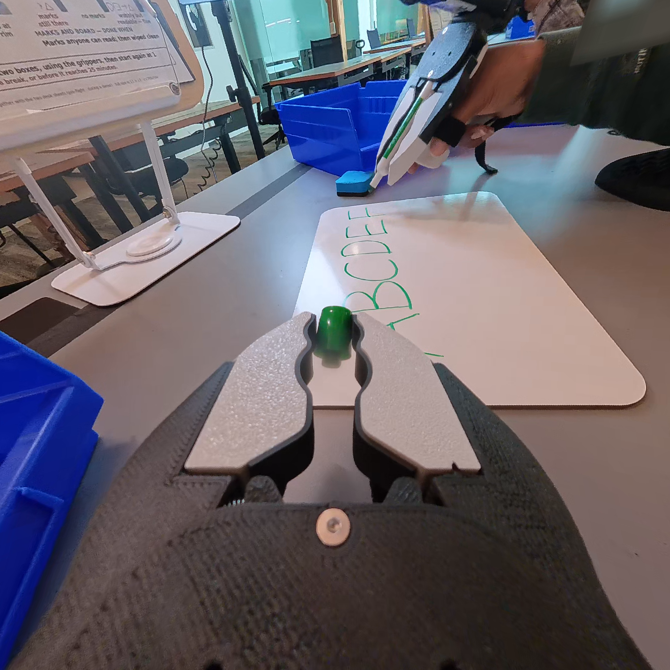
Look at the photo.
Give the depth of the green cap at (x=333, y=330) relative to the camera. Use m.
0.129

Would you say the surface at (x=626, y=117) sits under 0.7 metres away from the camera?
Yes.

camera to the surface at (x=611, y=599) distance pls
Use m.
0.109

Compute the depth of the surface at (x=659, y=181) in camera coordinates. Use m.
0.292

